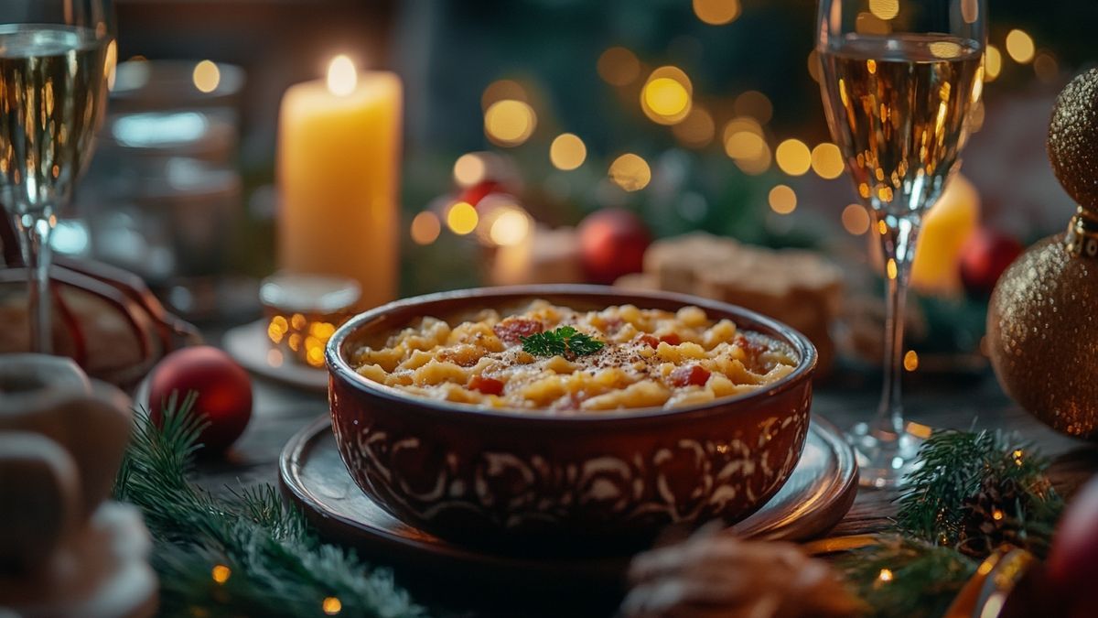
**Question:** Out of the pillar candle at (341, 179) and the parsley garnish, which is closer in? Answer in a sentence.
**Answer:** Of the pillar candle at (341, 179) and the parsley garnish, the lower depth value goes to the parsley garnish.

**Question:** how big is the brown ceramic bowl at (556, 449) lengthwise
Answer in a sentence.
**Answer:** The longest measurement of the brown ceramic bowl at (556, 449) is around 157 mm.

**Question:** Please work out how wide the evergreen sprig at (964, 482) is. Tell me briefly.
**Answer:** Measured across, the evergreen sprig at (964, 482) comes to 53 mm.

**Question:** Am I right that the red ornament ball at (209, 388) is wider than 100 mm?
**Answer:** nope

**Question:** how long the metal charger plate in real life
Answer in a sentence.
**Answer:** Judging from the image, the metal charger plate is about 192 mm long.

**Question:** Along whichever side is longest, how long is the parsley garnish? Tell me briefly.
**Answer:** At its longest, the parsley garnish measures roughly 31 mm.

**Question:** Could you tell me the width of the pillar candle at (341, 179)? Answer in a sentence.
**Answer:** The estimated width of the pillar candle at (341, 179) is 67 mm.

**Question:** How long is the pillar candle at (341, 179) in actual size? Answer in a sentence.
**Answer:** Based on the photo, the length of the pillar candle at (341, 179) is estimated at 142 mm.

